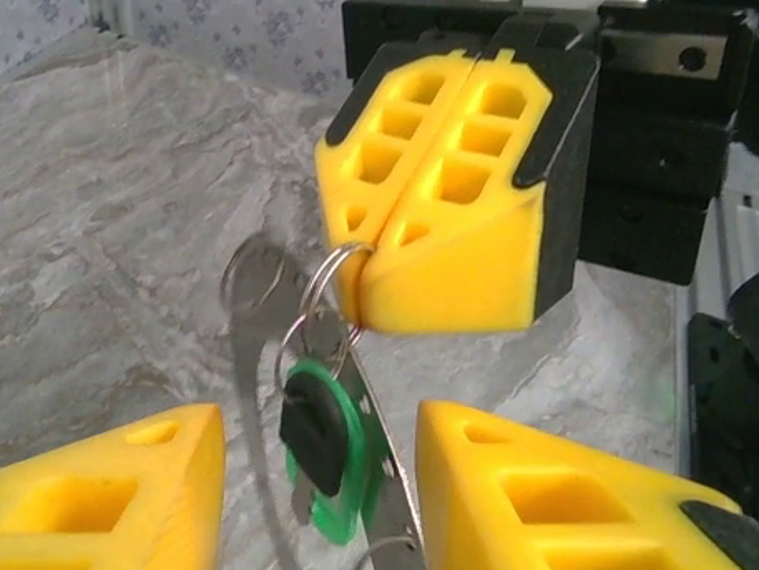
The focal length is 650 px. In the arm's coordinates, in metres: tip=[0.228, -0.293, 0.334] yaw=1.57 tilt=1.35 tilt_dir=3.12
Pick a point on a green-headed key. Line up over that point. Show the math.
Green-headed key: pixel (334, 509)
Spot straight below the gripper: below the image
Gap right in the image: about 0.006 m
Gap up in the image: about 0.006 m
Image right, in the arm's axes = (cos(yaw), sin(yaw)) = (cos(1.57), sin(1.57)) = (0.001, 1.000)
Image up, in the arm's axes = (-sin(yaw), cos(yaw)) = (-1.000, 0.001)
Move = gap right * image right + gap up * image up = 0.006 * (0.001, 1.000) + 0.006 * (-1.000, 0.001) = (-0.006, 0.006) m
Goal = tip + move = (0.228, -0.293) + (-0.006, 0.006) = (0.222, -0.287) m
Distance to move = sqrt((-0.006)^2 + 0.006^2) = 0.008 m
Lined up before the move (within 0.02 m)? 0.008 < 0.02, so yes
